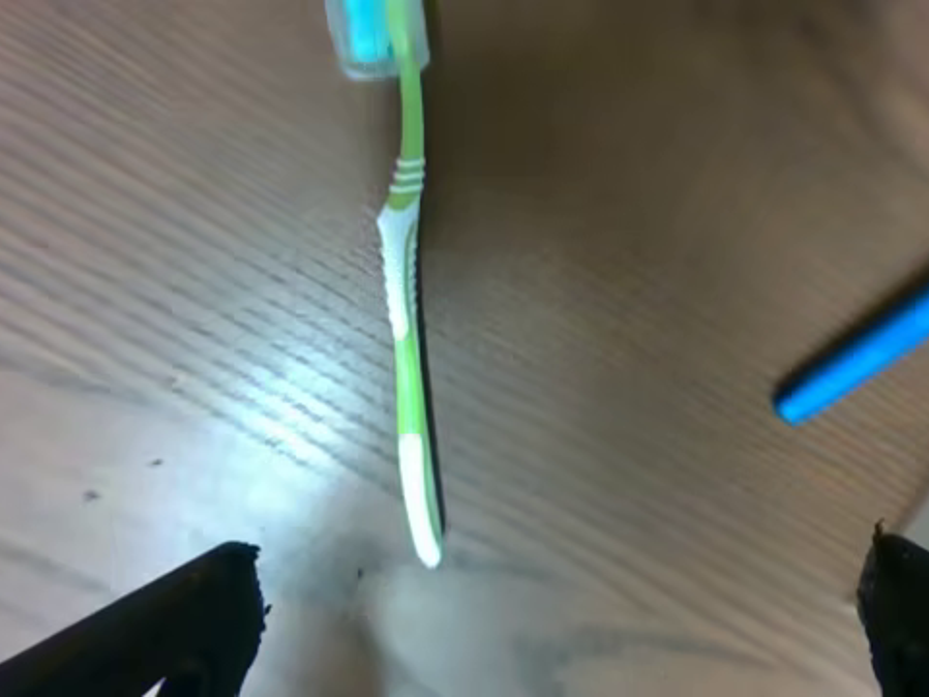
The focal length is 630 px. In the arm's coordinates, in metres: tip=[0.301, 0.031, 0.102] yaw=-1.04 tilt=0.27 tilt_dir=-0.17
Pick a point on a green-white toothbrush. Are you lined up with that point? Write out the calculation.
Green-white toothbrush: at (378, 30)
Where the gripper would land: (486, 366)
Offset right in the picture: about -0.029 m
Offset up in the picture: about 0.099 m
Picture right, in the arm's axes = (cos(yaw), sin(yaw)) = (cos(-1.04), sin(-1.04)) = (0.506, -0.862)
Picture up, in the arm's axes = (-sin(yaw), cos(yaw)) = (0.862, 0.506)
Move = offset right * picture right + offset up * picture up = -0.029 * (0.506, -0.862) + 0.099 * (0.862, 0.506) = (0.071, 0.075) m
Goal = tip + move = (0.301, 0.031) + (0.071, 0.075) = (0.372, 0.106) m
Length of the move = sqrt(0.071^2 + 0.075^2) = 0.103 m
Lined up (within 0.02 m)? 0.103 >= 0.02, so no
